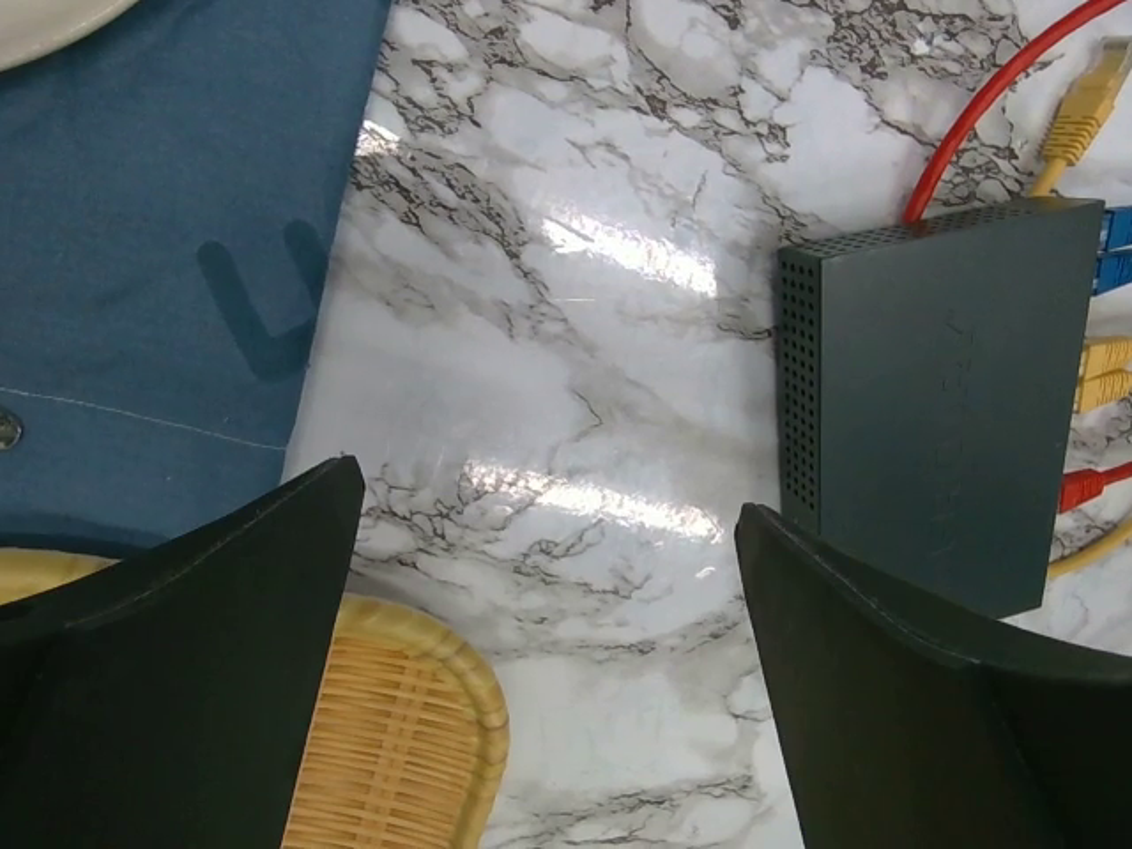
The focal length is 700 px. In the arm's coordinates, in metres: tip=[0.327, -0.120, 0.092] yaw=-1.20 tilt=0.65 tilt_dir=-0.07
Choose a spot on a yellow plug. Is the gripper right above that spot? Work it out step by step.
Yellow plug: at (1086, 107)
Where the gripper would land: (477, 425)
Offset right in the image ~ 0.210 m
Offset up in the image ~ 0.099 m
Image right, in the arm's axes = (cos(yaw), sin(yaw)) = (cos(-1.20), sin(-1.20)) = (0.362, -0.932)
Image up, in the arm's axes = (-sin(yaw), cos(yaw)) = (0.932, 0.362)
Move = offset right * image right + offset up * image up = 0.210 * (0.362, -0.932) + 0.099 * (0.932, 0.362) = (0.168, -0.160) m
New position = tip + move = (0.327, -0.120) + (0.168, -0.160) = (0.495, -0.280) m
Length of the move = sqrt(0.168**2 + (-0.160)**2) = 0.232 m
Lined up (within 0.02 m)? 0.232 >= 0.02, so no
